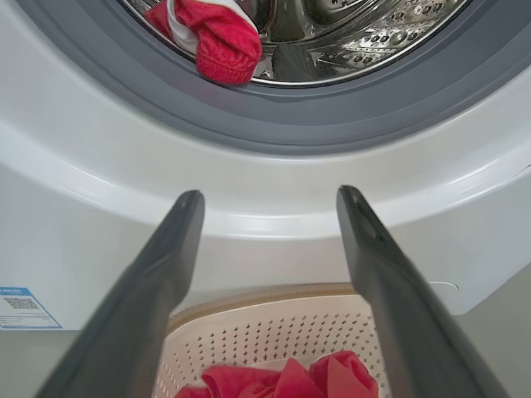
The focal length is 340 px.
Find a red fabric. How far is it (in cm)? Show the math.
Pixel: (335, 379)
Edge pixels: (203, 374), (370, 374)
Apparent size = 370 − 203 = 167 px
True size ≈ 18.0 cm
Distance from the camera = focal length × true size / apparent size = 340 × 18.0 / 167 = 36.6 cm
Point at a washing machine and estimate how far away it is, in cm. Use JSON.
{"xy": [492, 24], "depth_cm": 22.1}
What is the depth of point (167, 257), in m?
0.079
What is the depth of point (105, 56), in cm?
18.6
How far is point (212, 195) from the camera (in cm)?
27.0
